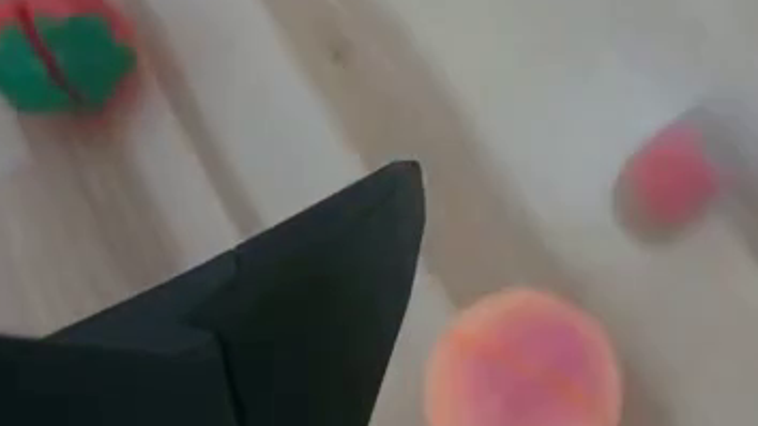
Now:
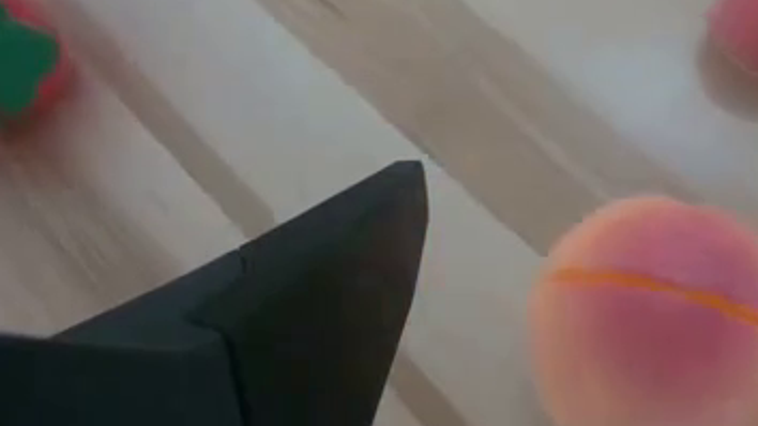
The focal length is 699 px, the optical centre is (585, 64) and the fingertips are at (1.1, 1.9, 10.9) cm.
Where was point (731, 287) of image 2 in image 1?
[571, 374]
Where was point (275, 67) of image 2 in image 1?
[294, 111]
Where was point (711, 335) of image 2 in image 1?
[547, 403]
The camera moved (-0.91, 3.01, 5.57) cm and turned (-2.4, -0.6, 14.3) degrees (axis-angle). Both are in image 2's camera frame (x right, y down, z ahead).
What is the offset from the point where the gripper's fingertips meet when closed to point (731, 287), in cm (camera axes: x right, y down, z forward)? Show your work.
Match in image 1: (571, 374)
Lens distortion: small
Corrected for the turn = (571, 374) rotated by (2.4, 0.6, -14.3) degrees = (651, 333)
Parallax in x = 651 − 731 = -80 px
Pixels from centre = 651 − 585 = 66 px
Depth = (focal length × move right − pixels from centre × move ahead) / parallax = (699 × (-0.91) − 66 × 5.57) / (-80) = (-636.09 − 367.62) / (-80) = -1003.71 / (-80) = 12.5 cm
Right of the camera = (x − centre x) × depth / focal length = (731 − 585) × 12.5 / 699 = 2.6 cm
Down from the camera = (y − centre y) × depth / focal length = (287 − 64) × 12.5 / 699 = 4.0 cm
Offset = (right, down, depth) − fingertips = (2.6, 4.0, 12.5) − (1.1, 1.9, 10.9) = (1.5, 2.1, 1.6) cm
Between the fingers? no
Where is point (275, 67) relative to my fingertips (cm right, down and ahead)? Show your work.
Match in image 1: (294, 111)
Lens distortion: small
Corrected for the turn = (294, 111) rotated by (2.4, 0.6, -14.3) degrees = (320, 151)
Parallax in y = 151 − 67 = 84 px
Pixels from centre = 151 − 64 = 87 px
Depth = (focal length × move down − pixels from centre × move ahead) / parallax = (699 × 3.01 − 87 × 5.57) / 84 = (2103.99 − 484.59) / 84 = 1619.4 / 84 = 19.3 cm
Right of the camera = (x − centre x) × depth / focal length = (275 − 585) × 19.3 / 699 = -8.6 cm
Down from the camera = (y − centre y) × depth / focal length = (67 − 64) × 19.3 / 699 = 0.1 cm
Offset = (right, down, depth) − fingertips = (-8.6, 0.1, 19.3) − (1.1, 1.9, 10.9) = (-9.7, -1.8, 8.4) cm
Between the fingers? no
